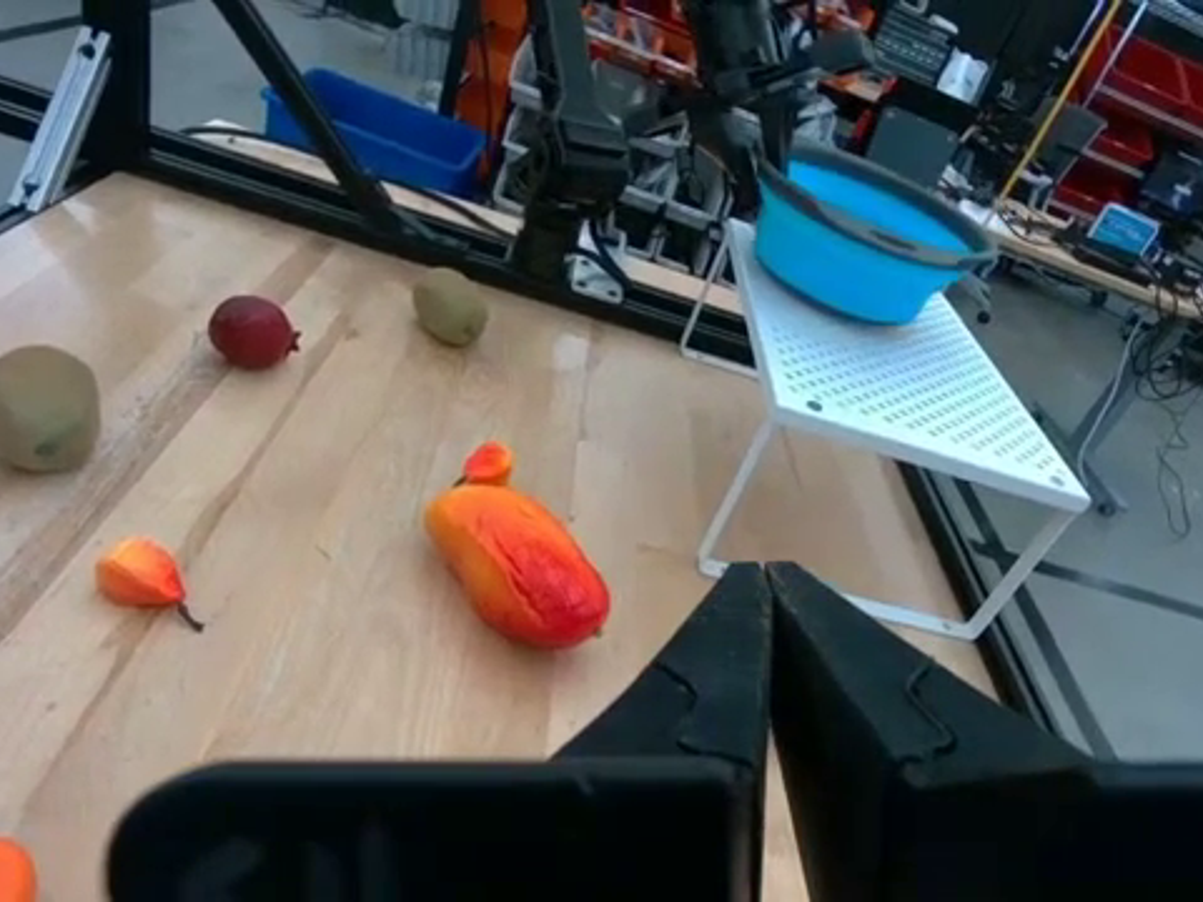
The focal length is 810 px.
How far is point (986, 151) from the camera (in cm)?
279.0
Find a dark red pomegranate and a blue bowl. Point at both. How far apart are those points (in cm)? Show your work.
Dark red pomegranate: at (251, 326), depth ≈ 51.6 cm
Blue bowl: at (868, 246), depth ≈ 53.3 cm
Offset across the image ≈ 40.1 cm
Depth offset = 53.3 − 51.6 = 1.7 cm
Straight-line distance = √(offset across the image² + depth offset²) = √(40.1² + 1.7²) = 40.1 cm
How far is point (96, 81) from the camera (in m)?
0.61
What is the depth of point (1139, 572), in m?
2.64
